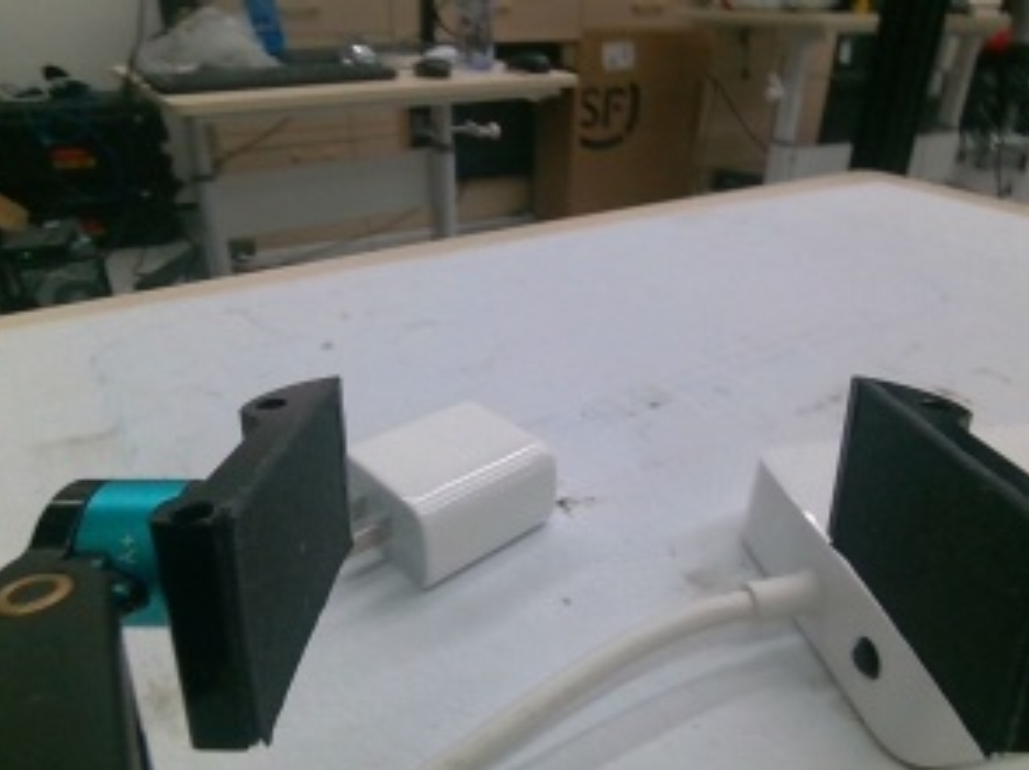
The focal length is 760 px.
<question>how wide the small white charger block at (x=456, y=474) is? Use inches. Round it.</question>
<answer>2in</answer>
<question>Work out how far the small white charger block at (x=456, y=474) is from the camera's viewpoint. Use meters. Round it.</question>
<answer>0.21m</answer>
